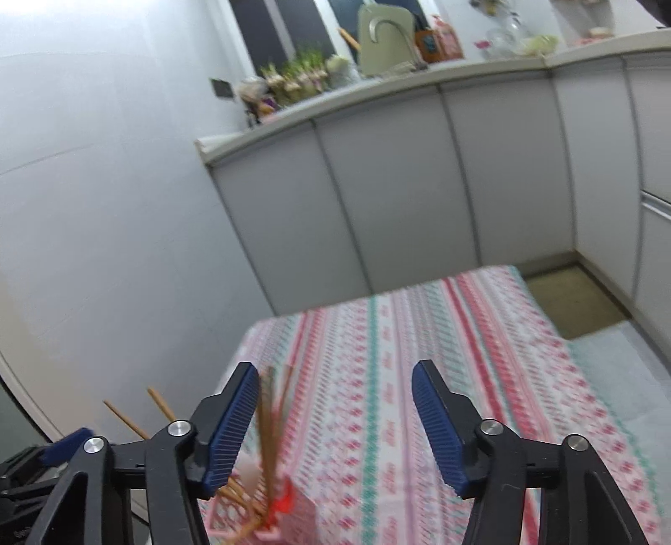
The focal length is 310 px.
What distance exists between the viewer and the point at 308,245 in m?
1.026

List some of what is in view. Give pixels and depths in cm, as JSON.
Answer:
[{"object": "holder", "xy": [272, 520], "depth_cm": 19.3}]

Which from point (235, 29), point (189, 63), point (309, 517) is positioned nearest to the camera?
point (309, 517)

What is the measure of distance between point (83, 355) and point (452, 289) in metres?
0.718

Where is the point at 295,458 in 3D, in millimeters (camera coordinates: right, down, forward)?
(-53, 228, 359)

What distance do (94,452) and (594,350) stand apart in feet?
3.165

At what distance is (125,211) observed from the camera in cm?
58.5

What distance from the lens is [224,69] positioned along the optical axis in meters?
1.088

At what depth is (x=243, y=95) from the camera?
1.186 metres

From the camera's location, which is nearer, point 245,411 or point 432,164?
point 245,411

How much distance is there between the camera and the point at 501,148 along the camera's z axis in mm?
826

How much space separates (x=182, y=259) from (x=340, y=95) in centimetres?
63.6

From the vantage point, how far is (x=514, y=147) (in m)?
0.818

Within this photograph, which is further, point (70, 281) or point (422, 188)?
point (422, 188)

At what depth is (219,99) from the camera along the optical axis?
3.356ft

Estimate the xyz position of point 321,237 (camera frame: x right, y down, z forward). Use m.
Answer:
(-0.046, -0.147, 1.009)

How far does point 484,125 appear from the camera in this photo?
801 mm

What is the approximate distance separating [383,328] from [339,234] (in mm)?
513
